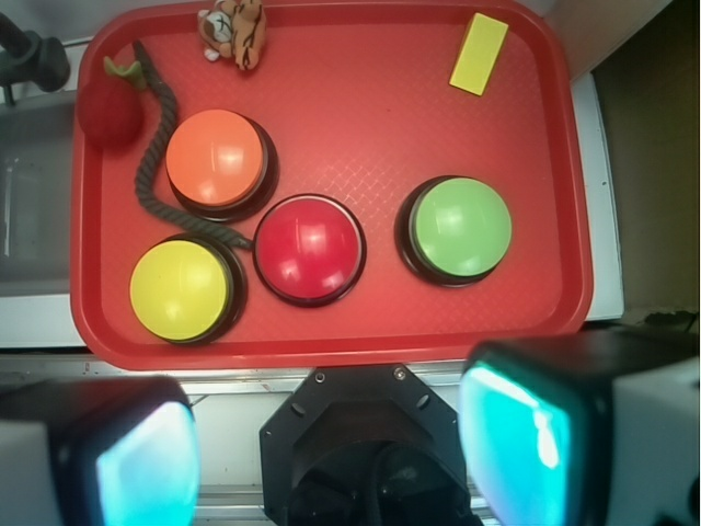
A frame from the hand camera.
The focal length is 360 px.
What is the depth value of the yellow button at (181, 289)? roughly 0.235 m
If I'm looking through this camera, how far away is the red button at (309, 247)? roughly 0.249 m
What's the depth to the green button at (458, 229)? roughly 0.259 m
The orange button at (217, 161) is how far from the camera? roughly 0.249 m
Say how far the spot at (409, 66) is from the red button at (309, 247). roughly 0.177 m
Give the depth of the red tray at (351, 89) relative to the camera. roughly 0.289 m
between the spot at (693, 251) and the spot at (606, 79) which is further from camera the spot at (606, 79)
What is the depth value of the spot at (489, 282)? roughly 0.284 m
